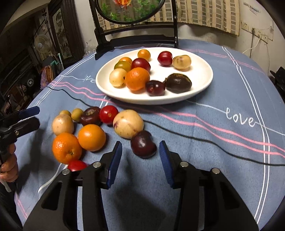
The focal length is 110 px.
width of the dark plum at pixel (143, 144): 2.6 cm
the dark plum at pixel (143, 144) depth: 11.8 cm
